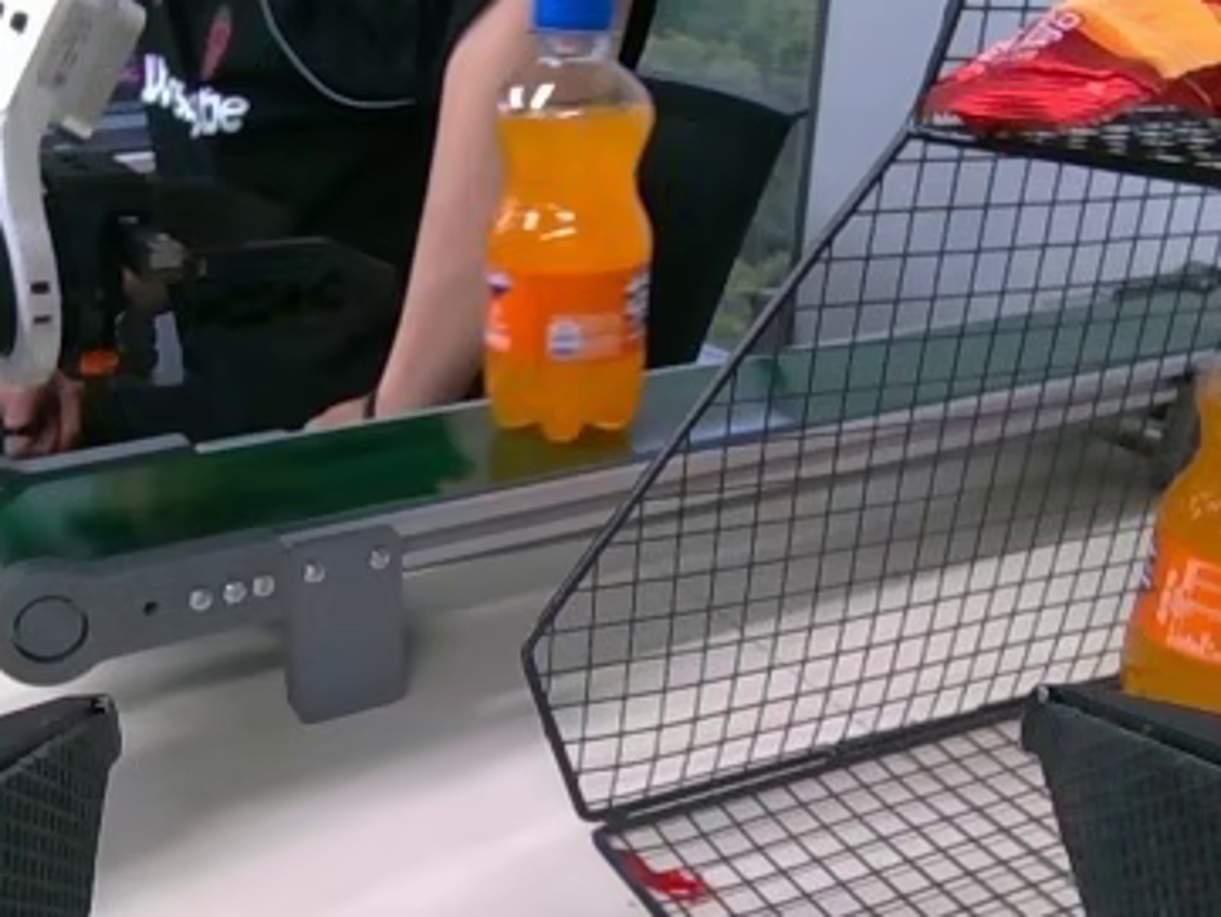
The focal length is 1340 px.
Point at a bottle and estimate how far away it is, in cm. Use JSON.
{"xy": [573, 238], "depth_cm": 49.3}
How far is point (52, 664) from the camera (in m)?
0.410
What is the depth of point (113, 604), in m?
0.413
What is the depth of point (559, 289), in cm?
50.0
